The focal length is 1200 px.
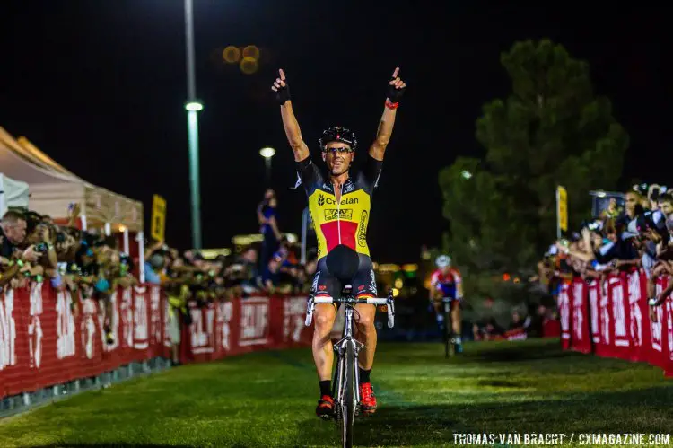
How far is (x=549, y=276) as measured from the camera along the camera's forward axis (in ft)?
99.6

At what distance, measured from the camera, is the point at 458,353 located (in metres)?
24.9

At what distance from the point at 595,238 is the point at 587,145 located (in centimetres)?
3169

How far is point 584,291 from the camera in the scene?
23.6 metres

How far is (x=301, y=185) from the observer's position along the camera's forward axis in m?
9.91

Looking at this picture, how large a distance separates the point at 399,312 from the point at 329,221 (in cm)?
5257

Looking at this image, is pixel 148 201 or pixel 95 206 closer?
pixel 95 206

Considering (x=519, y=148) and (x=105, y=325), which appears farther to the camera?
(x=519, y=148)

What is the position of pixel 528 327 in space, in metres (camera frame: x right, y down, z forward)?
(7.07, 3.81, 44.41)

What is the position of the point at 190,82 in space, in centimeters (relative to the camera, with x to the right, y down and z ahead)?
(-368, -357, 3033)

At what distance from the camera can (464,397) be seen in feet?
44.9

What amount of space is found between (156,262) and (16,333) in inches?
387

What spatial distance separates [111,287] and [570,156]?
35.8 meters

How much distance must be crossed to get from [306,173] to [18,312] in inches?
225

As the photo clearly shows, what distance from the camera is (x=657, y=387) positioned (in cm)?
1359

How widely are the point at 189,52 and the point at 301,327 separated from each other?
1032 centimetres

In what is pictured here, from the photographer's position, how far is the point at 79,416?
13117 mm

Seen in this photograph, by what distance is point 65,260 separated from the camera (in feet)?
54.2

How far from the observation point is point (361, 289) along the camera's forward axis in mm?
9430

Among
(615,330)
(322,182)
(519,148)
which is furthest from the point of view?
(519,148)

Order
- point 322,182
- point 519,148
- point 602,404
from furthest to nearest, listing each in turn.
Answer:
point 519,148
point 602,404
point 322,182

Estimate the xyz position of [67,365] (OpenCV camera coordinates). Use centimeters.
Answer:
(-364, 192, 1628)
